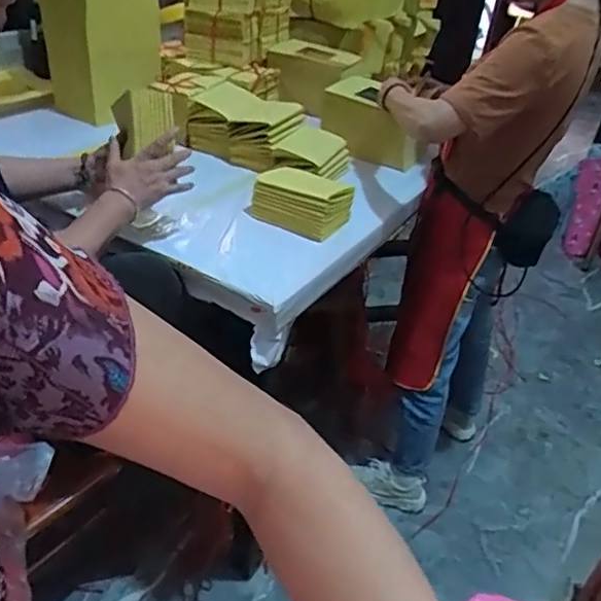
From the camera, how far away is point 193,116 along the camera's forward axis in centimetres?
137.8

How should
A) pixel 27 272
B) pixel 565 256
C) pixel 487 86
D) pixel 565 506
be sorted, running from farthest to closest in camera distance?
pixel 565 256
pixel 565 506
pixel 487 86
pixel 27 272

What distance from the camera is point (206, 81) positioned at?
1.449 meters

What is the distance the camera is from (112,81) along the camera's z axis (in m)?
1.473

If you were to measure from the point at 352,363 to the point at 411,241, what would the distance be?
0.365 m

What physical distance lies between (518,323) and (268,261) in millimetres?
1650

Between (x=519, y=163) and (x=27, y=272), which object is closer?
(x=27, y=272)

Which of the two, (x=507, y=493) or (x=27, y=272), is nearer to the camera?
(x=27, y=272)

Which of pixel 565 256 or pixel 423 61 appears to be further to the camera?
pixel 565 256

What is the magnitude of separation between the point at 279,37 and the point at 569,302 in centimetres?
156.4

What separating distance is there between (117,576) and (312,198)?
1.024m

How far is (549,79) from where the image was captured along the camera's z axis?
3.427ft

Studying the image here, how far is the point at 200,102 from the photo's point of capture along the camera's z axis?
1.384m

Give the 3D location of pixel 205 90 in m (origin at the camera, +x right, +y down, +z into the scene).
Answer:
(-0.224, -0.495, 1.408)

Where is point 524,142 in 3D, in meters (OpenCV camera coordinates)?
(0.412, -0.291, 1.103)

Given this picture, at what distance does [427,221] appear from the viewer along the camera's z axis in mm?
1495

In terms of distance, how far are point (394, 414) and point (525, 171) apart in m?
0.687

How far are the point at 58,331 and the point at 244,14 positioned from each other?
62.09 inches

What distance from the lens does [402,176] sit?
1394mm

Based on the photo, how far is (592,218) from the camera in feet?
8.582

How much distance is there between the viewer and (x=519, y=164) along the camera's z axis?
114.8 centimetres

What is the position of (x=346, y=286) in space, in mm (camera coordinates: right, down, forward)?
(125, -38, 1632)

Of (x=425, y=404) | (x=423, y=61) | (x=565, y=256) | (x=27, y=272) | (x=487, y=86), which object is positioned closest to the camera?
(x=27, y=272)
